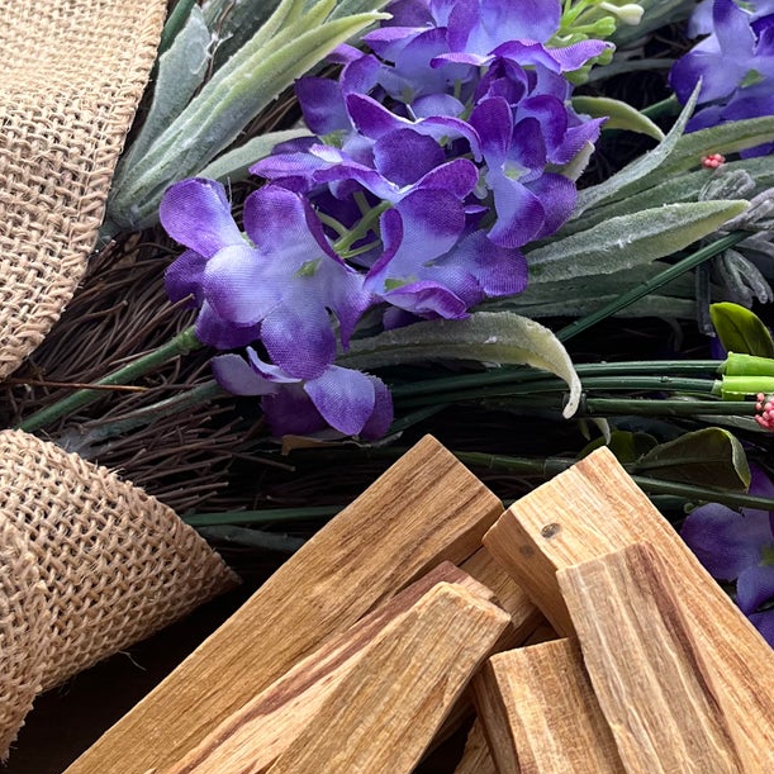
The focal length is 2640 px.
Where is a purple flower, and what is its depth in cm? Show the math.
Pixel: (392, 196)
Opposite edges: (226, 381), (558, 1)
Size in the image = sqrt((558 - 226)**2 + (381 - 1)**2) = 505 px
True size ~ 6.4 cm
Depth = focal length * true size / size in the image = 2640 * 6.4 / 505 = 33.5 cm
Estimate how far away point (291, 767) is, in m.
0.340
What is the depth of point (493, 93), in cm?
33.3
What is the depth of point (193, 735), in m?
0.353
